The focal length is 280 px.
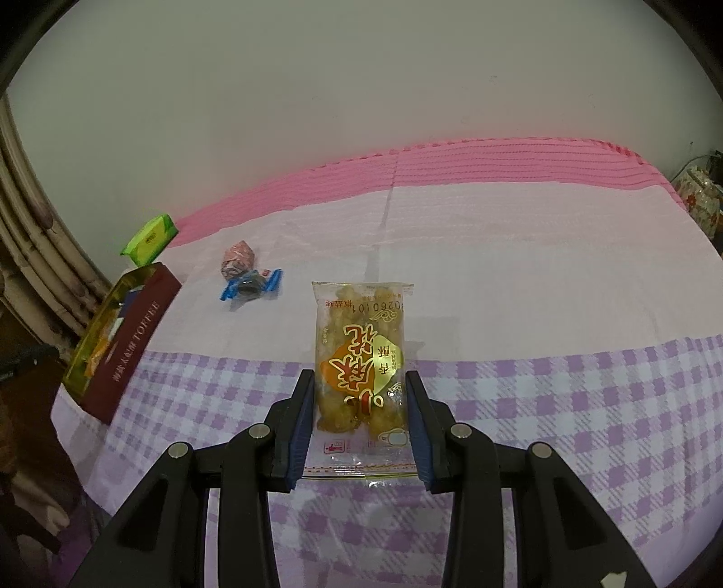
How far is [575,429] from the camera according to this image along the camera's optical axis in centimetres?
11.4

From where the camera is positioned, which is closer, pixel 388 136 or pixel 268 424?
pixel 268 424

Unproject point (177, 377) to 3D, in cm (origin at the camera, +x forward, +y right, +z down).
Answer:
(22.7, -18.2, 6.9)

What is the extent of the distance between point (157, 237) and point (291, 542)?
617 millimetres

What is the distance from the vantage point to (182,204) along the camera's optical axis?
55.3cm

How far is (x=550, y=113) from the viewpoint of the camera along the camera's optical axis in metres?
0.31

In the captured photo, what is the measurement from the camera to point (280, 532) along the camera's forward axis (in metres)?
0.12

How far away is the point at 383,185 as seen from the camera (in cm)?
35.2

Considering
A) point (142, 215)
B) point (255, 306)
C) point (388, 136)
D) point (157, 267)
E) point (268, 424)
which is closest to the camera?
point (268, 424)

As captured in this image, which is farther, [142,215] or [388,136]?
[142,215]

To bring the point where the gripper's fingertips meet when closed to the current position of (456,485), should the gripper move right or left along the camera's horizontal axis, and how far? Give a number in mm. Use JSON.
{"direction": "right", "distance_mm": 25}

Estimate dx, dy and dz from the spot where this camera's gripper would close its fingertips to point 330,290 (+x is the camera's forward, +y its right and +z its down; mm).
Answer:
(12, -16, -45)

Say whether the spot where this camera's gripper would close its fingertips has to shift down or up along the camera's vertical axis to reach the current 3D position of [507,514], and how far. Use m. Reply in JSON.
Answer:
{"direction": "down", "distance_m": 0.064}

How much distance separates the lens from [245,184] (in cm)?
51.2

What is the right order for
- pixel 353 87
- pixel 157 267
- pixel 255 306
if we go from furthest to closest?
1. pixel 353 87
2. pixel 157 267
3. pixel 255 306

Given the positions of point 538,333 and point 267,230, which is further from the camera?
point 267,230

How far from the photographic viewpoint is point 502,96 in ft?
1.03

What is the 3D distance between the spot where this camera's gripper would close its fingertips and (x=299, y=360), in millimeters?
88

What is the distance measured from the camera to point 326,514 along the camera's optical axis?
0.13 metres

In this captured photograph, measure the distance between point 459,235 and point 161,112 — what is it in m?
0.62

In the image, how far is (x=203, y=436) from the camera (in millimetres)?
178

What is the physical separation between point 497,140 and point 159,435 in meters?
0.59

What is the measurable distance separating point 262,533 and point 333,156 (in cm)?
52.3

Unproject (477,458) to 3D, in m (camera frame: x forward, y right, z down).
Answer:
(0.064, 0.032, 0.042)

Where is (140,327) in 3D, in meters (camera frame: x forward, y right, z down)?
(0.275, -0.282, 0.025)

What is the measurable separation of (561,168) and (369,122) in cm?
31.4

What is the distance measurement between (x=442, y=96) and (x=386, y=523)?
1.705 ft
